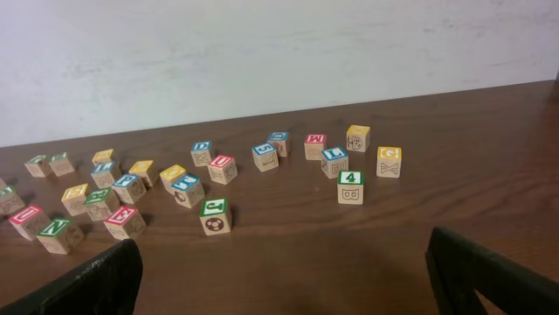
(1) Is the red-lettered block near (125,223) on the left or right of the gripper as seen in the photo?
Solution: left
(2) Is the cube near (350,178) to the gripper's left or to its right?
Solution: right
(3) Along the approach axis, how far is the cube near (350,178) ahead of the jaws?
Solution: 23.2 cm
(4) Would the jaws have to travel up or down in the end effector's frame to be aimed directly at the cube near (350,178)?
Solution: down
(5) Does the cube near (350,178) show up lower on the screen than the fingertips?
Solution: no
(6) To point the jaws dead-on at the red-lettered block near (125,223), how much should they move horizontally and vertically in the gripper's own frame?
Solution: left 17.9 cm, down 13.8 cm
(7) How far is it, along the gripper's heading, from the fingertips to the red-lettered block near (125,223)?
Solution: 19.5 cm
